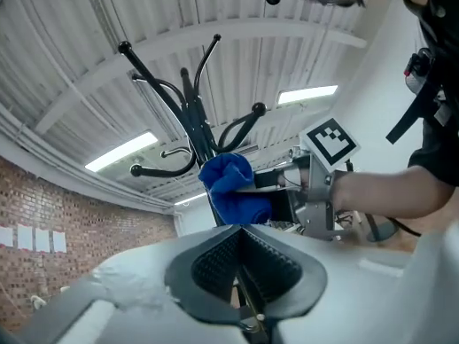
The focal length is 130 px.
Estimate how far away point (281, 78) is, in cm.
209.7
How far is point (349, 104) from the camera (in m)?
2.340
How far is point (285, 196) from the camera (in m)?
0.193
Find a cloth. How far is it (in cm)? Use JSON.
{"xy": [233, 187], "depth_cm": 17.1}
